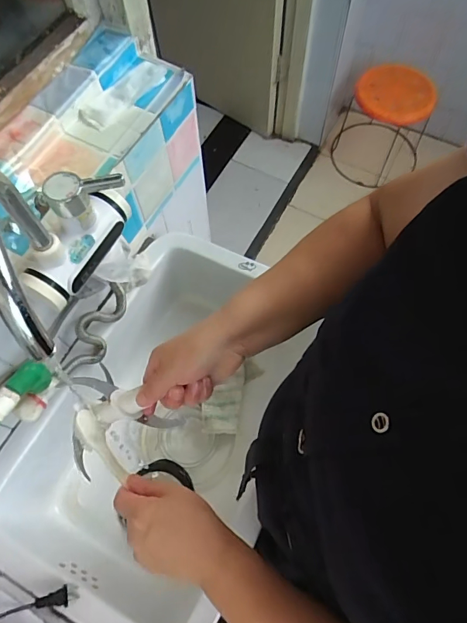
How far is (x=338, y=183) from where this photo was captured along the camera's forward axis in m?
1.72

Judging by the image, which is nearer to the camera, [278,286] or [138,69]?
[278,286]

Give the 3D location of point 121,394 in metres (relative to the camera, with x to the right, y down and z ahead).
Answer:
(-0.119, 0.088, 0.451)

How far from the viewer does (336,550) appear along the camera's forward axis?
25.2cm

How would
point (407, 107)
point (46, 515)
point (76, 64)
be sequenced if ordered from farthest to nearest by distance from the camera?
point (407, 107) → point (46, 515) → point (76, 64)

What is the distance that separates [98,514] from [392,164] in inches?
64.42

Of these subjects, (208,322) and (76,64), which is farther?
(76,64)

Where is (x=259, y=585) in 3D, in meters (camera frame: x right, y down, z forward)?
(0.021, 0.217, 0.336)

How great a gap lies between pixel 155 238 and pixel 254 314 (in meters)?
0.48

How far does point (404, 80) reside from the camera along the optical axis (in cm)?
151.6

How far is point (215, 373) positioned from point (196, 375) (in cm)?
2.3

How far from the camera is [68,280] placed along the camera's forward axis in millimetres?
523

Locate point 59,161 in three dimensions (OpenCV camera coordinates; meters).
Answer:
(-0.249, -0.215, 0.611)

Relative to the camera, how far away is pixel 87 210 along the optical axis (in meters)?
0.52

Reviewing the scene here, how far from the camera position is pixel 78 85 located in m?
0.64

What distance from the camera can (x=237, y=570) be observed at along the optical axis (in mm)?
345

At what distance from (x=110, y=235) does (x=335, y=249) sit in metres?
0.30

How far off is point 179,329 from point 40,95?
520 millimetres

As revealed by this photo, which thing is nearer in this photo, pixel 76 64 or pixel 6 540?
pixel 6 540

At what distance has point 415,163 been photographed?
177.3cm

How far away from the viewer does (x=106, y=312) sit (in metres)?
0.72

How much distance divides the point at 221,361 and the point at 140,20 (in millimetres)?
603

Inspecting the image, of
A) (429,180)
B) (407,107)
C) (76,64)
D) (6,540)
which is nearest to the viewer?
(429,180)
